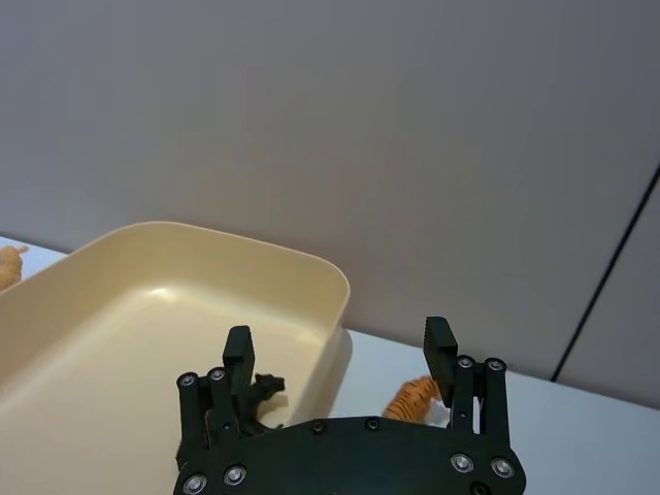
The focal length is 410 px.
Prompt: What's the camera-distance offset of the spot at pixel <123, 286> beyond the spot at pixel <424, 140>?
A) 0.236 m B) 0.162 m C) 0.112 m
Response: C)

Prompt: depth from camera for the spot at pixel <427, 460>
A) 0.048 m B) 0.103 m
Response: B)

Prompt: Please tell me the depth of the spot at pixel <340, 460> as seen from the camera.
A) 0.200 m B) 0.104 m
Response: B)

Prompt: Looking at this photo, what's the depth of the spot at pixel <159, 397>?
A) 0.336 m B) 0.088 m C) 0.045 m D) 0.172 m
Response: A)

